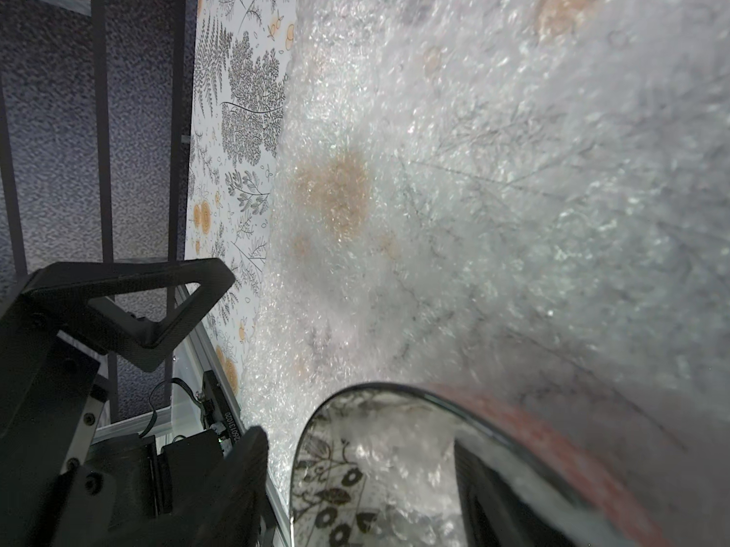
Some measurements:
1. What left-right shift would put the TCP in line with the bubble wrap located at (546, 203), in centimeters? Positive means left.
-5.9
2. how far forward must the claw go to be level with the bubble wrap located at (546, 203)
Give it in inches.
1.5
